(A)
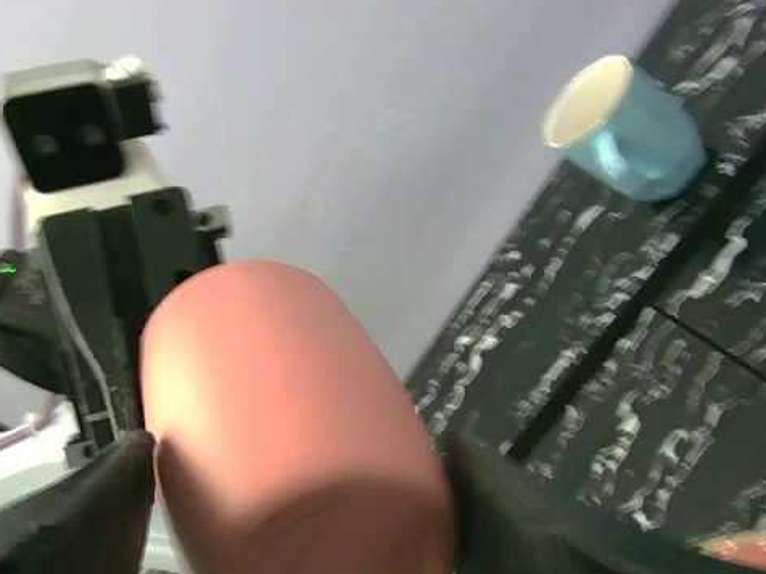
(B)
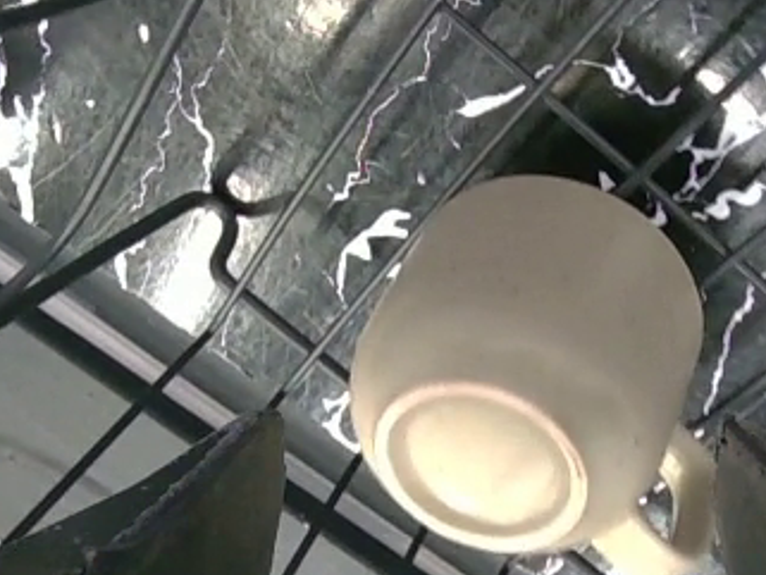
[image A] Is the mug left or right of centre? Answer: right
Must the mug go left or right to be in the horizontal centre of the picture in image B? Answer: left
